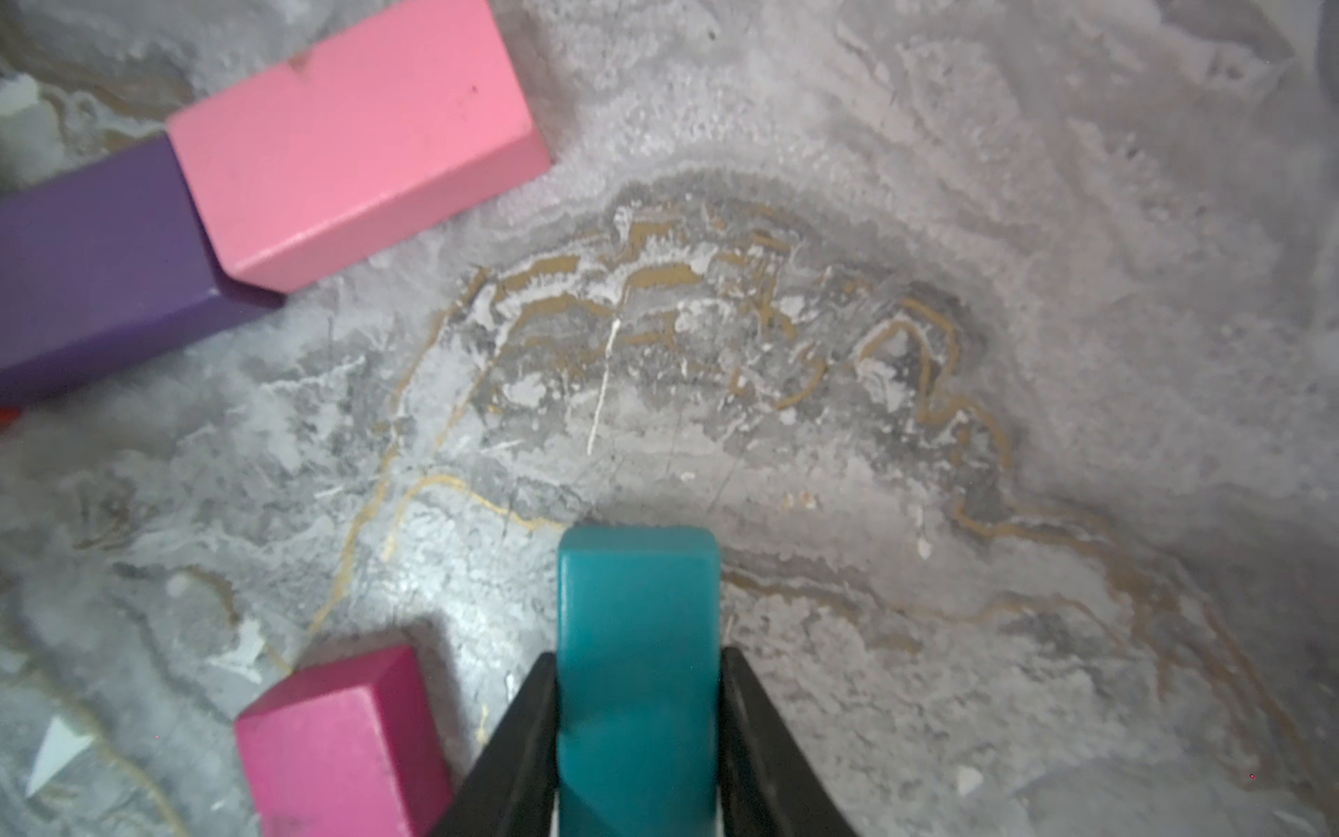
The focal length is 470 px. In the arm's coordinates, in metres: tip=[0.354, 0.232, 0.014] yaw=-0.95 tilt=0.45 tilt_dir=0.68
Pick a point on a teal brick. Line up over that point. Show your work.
Teal brick: pixel (637, 615)
Where the gripper would land: (646, 680)
Error right in the picture ≈ -0.002 m
Error up in the picture ≈ 0.018 m
Picture right, in the arm's axes = (cos(yaw), sin(yaw)) = (cos(-0.95), sin(-0.95)) = (0.582, -0.813)
Picture up, in the arm's axes = (-sin(yaw), cos(yaw)) = (0.813, 0.582)
Move = error right * picture right + error up * picture up = -0.002 * (0.582, -0.813) + 0.018 * (0.813, 0.582) = (0.013, 0.012) m
Goal = tip + move = (0.354, 0.232) + (0.013, 0.012) = (0.367, 0.244) m
Length of the move = sqrt(0.013^2 + 0.012^2) = 0.018 m
Lined up to begin with (within 0.02 m)? 0.018 < 0.02, so yes
